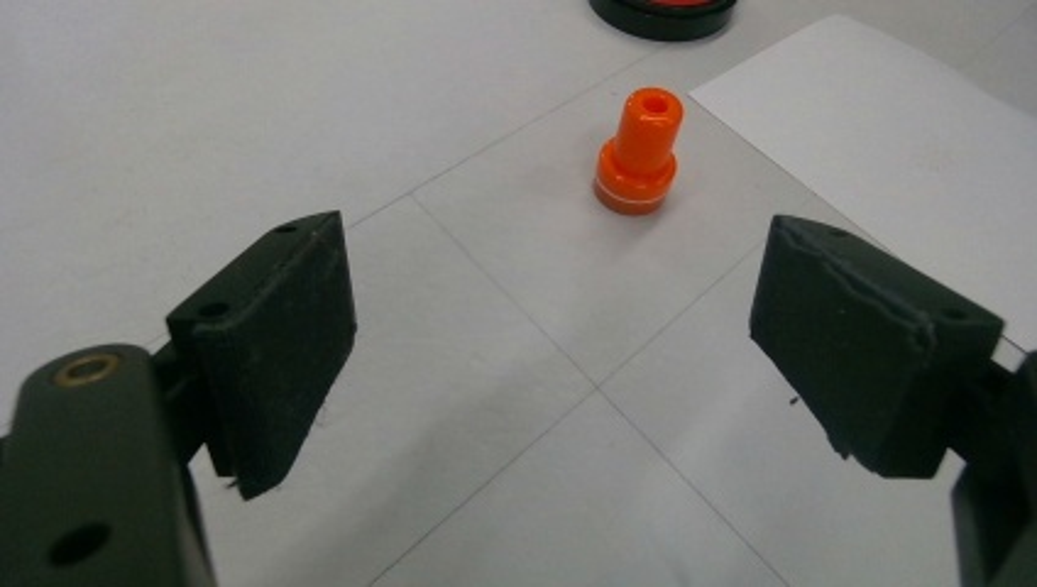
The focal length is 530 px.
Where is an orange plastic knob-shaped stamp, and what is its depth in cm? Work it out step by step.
Position in the image: (634, 157)
Endpoints: (615, 210), (671, 96)
Size in pixels = sqrt((671 - 615)^2 + (210 - 96)^2) = 127 px
Real size ≈ 3.9 cm
Distance = focal length * real size / size in pixels = 530 * 3.9 / 127 = 16.3 cm
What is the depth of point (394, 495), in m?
0.131
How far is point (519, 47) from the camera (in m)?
0.225
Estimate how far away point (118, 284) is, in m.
0.157
